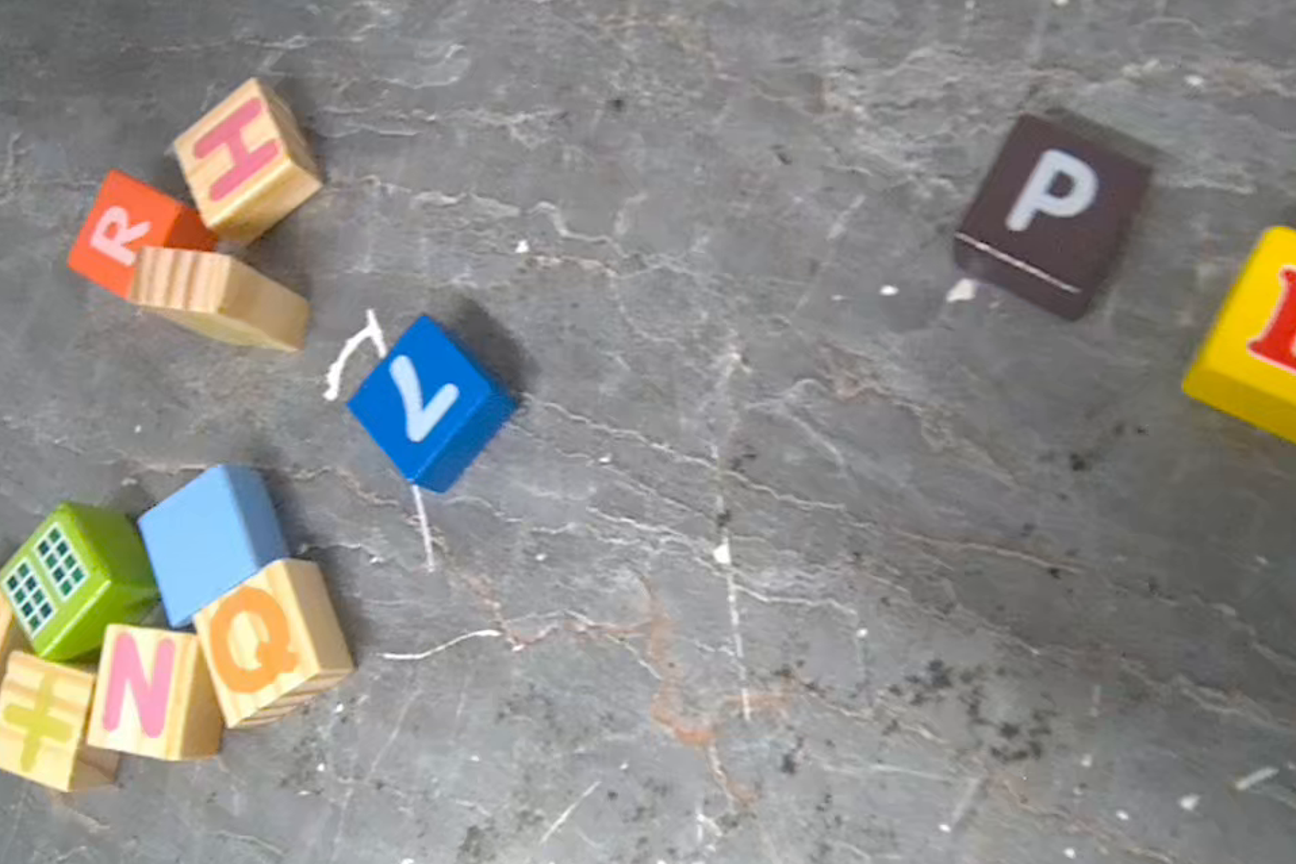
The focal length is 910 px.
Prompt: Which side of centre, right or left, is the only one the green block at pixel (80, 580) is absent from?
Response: right

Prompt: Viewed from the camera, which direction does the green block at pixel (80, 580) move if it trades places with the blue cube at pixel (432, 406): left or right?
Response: right

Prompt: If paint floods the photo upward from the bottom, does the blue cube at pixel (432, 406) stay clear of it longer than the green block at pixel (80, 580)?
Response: yes

